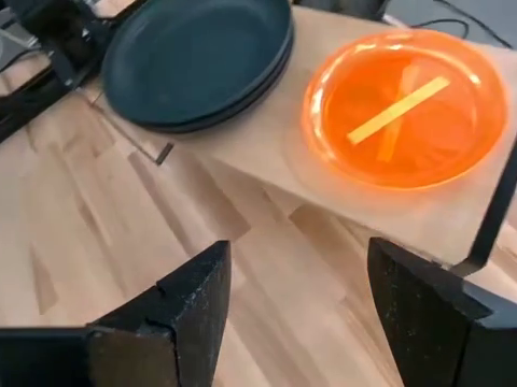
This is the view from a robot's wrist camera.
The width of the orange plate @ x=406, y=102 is 159 mm.
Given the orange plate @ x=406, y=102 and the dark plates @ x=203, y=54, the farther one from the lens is the dark plates.
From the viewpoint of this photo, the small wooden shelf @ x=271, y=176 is 304 mm away.
